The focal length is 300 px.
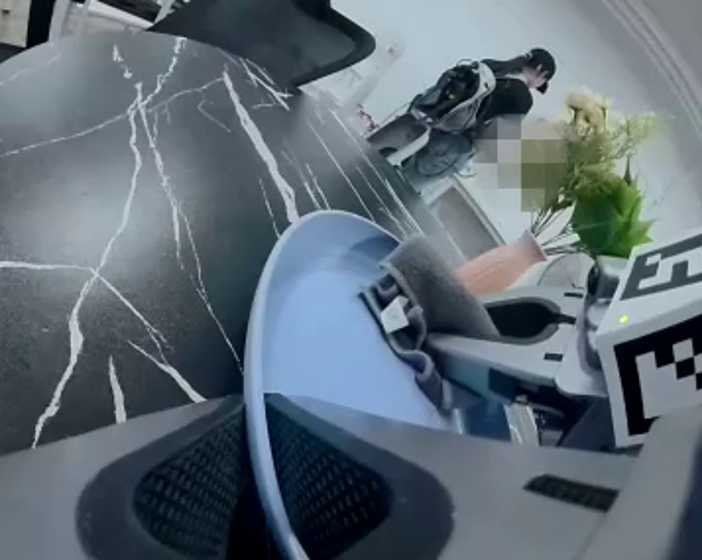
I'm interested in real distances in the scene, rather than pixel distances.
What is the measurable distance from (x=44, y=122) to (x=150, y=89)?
10.5 centimetres

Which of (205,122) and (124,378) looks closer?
(124,378)

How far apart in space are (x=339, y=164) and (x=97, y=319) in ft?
1.167

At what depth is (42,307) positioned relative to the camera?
0.063 meters

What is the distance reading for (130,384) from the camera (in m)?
0.079

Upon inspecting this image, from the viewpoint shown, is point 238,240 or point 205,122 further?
point 205,122

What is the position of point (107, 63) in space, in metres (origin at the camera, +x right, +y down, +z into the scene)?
(-0.173, -0.168, 0.138)

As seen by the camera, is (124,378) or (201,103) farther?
(201,103)

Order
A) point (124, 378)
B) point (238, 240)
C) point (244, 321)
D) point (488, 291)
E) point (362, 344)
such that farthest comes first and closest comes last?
point (488, 291), point (362, 344), point (238, 240), point (244, 321), point (124, 378)

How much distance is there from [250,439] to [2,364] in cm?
8.6

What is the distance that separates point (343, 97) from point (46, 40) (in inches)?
100.97

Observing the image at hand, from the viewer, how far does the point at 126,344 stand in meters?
0.084

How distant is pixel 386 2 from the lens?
222.9cm

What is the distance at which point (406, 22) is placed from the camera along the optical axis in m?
2.274

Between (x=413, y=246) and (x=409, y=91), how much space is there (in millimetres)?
2890

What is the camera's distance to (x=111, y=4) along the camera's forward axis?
2.296 feet

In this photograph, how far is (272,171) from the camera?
23.1 centimetres

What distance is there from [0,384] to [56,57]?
0.709 feet

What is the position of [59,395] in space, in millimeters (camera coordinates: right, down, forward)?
(-83, 39, 59)

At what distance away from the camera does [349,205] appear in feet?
1.043

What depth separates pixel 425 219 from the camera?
1.915 feet

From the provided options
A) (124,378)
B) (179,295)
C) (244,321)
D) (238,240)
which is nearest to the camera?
(124,378)

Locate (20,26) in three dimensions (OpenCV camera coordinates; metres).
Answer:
(-1.604, -1.368, 0.566)
